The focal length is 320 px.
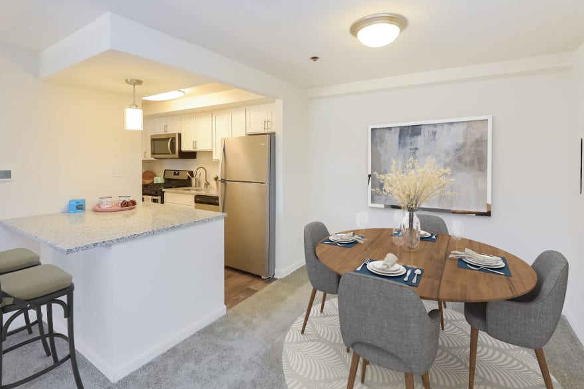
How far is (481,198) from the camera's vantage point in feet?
10.4

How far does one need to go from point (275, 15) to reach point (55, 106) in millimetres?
2126

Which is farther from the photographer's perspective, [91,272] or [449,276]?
[91,272]

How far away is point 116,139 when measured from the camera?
3281mm

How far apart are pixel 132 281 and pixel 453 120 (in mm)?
3225

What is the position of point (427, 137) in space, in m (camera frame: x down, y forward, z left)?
(-0.60, 3.41, -1.44)

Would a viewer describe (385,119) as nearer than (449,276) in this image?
No

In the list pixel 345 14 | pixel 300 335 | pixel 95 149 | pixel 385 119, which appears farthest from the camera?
pixel 385 119

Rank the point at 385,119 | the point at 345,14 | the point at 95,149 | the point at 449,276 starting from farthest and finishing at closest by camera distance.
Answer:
the point at 385,119, the point at 95,149, the point at 345,14, the point at 449,276

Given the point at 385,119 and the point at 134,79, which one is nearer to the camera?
the point at 134,79

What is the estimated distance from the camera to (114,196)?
129 inches

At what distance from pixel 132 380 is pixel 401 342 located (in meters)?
1.66

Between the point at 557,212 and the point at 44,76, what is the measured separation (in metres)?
4.62

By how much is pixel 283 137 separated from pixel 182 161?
2.78m

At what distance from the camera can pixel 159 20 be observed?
2.17m

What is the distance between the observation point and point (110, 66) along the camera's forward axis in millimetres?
2393

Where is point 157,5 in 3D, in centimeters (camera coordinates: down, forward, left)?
(-115, 197, 82)

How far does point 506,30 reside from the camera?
2.32 meters

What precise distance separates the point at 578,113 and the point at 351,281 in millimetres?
2685

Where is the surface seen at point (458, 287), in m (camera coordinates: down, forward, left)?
(0.47, 1.58, -0.83)

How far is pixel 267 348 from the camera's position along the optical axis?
229cm

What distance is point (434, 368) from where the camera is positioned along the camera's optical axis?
208cm

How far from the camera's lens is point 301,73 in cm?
338
